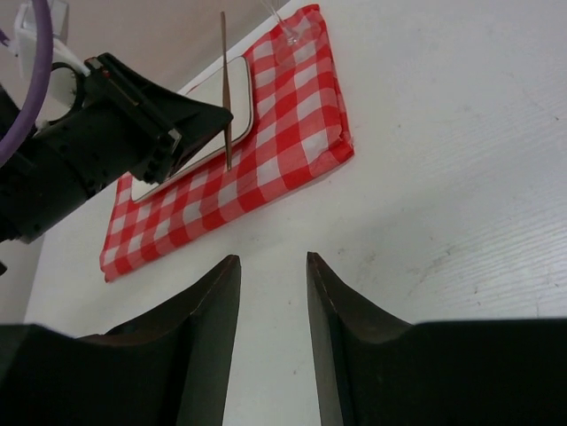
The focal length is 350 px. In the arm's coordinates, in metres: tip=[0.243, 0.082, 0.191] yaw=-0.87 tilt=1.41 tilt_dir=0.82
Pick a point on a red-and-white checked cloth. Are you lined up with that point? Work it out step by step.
Red-and-white checked cloth: at (298, 141)
Going straight down, the gripper lands at: (411, 324)
Error right in the picture ≈ -0.076 m
Error up in the picture ≈ 0.197 m
Picture right, in the arm's axes = (cos(yaw), sin(yaw)) = (cos(-0.87), sin(-0.87)) = (0.645, -0.764)
Picture up, in the arm's axes = (-sin(yaw), cos(yaw)) = (0.764, 0.645)
Move = error right * picture right + error up * picture up = -0.076 * (0.645, -0.764) + 0.197 * (0.764, 0.645) = (0.101, 0.185) m
Goal = tip + move = (0.243, 0.082) + (0.101, 0.185) = (0.344, 0.267) m
Distance to move = sqrt(0.101^2 + 0.185^2) = 0.211 m
Lined up (within 0.02 m)? 0.211 >= 0.02, so no
